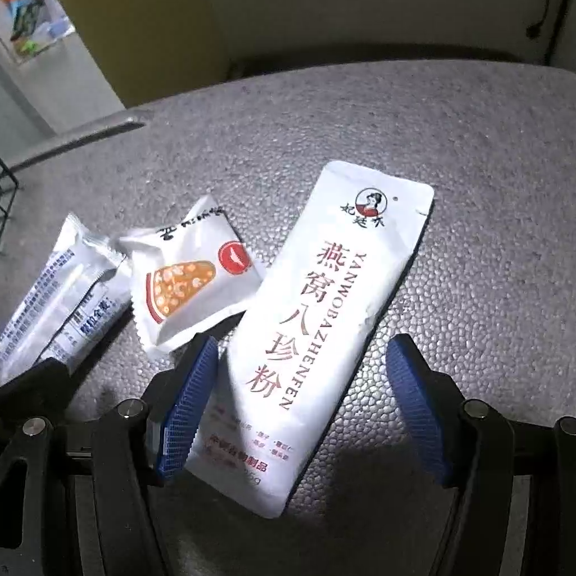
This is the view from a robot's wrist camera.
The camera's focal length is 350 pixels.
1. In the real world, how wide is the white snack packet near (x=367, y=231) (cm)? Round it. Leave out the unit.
4
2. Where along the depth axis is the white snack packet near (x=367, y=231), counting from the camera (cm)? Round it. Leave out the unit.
13
